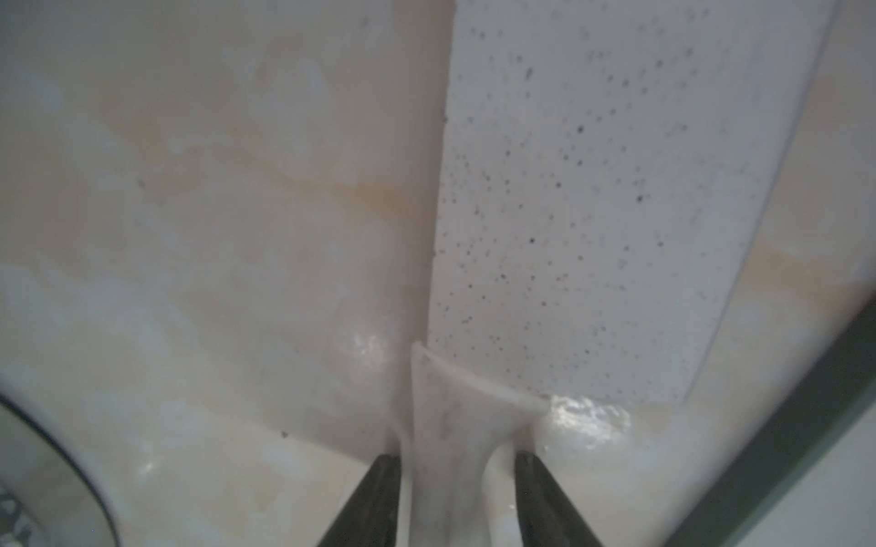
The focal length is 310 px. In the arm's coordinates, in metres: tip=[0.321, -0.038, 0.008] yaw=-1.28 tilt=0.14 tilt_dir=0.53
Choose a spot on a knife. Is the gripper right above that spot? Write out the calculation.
Knife: at (593, 188)
Where the gripper would land: (441, 451)
Offset right in the image ~ 0.033 m
Offset up in the image ~ 0.074 m
Image right, in the arm's axes = (cos(yaw), sin(yaw)) = (cos(-1.28), sin(-1.28)) = (0.287, -0.958)
Image up, in the arm's axes = (-sin(yaw), cos(yaw)) = (0.958, 0.287)
Move = offset right * image right + offset up * image up = 0.033 * (0.287, -0.958) + 0.074 * (0.958, 0.287) = (0.080, -0.010) m
Goal = tip + move = (0.321, -0.038) + (0.080, -0.010) = (0.401, -0.048) m
Distance to move = sqrt(0.080**2 + (-0.010)**2) = 0.081 m
Lined up (within 0.02 m)? 0.081 >= 0.02, so no
